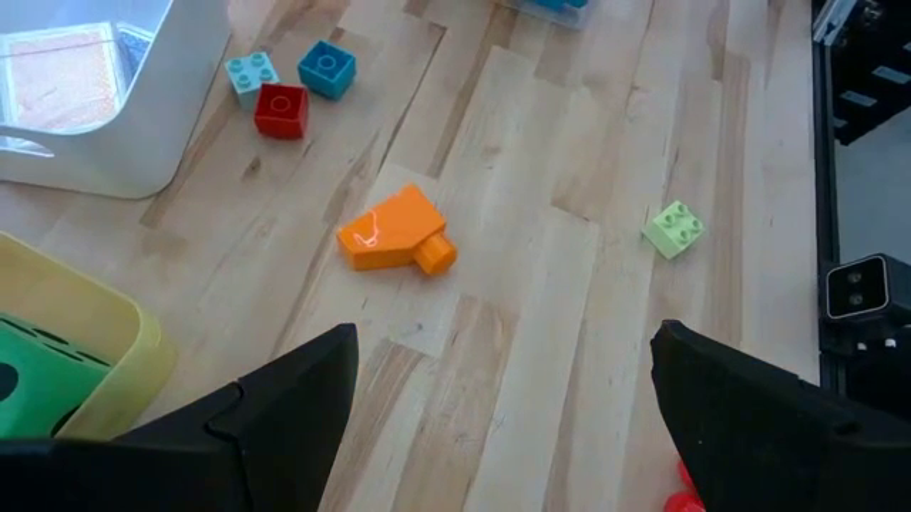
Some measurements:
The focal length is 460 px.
lateral correction for the blue brick at (328, 68) - left by 11 cm
the small bright-green studded plastic brick at (675, 228) left/right of gripper - right
the blue brick at (328, 68) up/down from approach axis (gripper frame) - up by 7 cm
